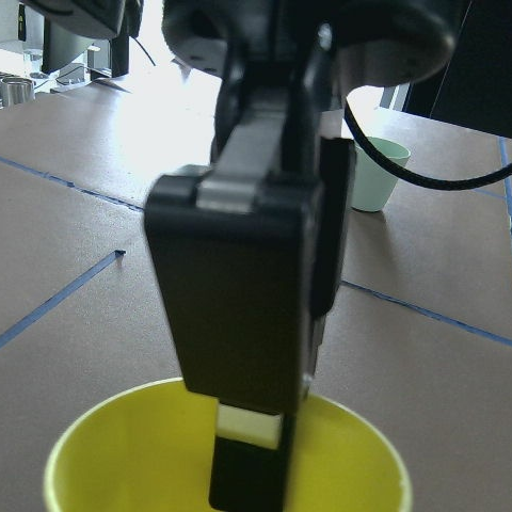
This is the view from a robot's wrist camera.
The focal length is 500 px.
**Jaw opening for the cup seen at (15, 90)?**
5.6 cm.

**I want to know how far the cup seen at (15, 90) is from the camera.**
86.7 cm.

